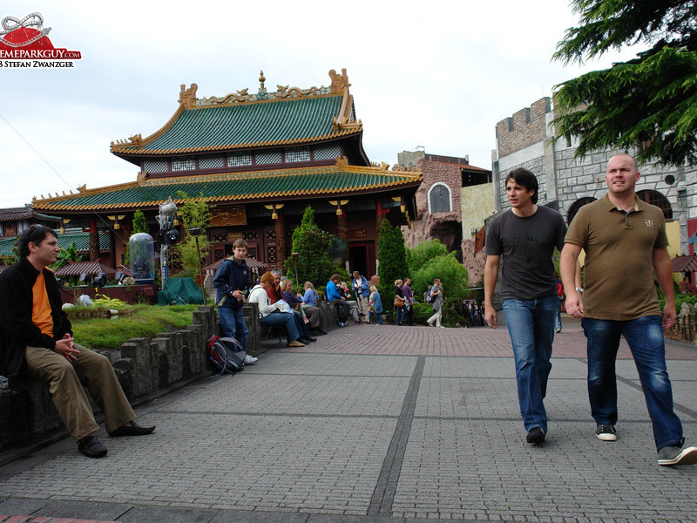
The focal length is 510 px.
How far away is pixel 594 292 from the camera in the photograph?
3.57 meters

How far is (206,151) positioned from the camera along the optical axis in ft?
85.6

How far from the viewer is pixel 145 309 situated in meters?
10.9

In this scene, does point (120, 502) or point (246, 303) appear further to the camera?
point (246, 303)

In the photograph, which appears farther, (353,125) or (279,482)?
(353,125)

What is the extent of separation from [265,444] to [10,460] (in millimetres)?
1768

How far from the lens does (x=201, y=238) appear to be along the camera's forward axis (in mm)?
22858

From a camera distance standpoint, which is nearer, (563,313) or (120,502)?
(120,502)

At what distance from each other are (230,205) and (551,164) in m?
19.2

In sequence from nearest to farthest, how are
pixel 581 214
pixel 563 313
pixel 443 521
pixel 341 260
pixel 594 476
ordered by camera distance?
pixel 443 521
pixel 594 476
pixel 581 214
pixel 341 260
pixel 563 313

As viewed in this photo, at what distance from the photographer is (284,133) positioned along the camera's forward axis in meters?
26.7

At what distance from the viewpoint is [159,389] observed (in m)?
5.78

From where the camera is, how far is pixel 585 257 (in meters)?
3.71

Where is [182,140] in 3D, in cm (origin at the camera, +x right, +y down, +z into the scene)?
(-892, -648, 2764)

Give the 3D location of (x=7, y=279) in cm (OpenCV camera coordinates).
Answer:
(-251, 13, 379)

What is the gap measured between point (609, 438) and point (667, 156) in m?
9.24

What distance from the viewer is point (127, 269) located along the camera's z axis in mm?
23202

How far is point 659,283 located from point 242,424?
3.46 metres

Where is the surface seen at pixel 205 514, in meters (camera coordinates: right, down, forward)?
(-0.75, 1.33, 2.71)

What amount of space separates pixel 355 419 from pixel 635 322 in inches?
92.8

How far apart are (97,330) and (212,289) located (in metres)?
13.9

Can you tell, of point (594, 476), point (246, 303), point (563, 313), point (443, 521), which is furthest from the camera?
point (563, 313)

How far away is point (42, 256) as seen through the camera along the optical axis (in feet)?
13.2
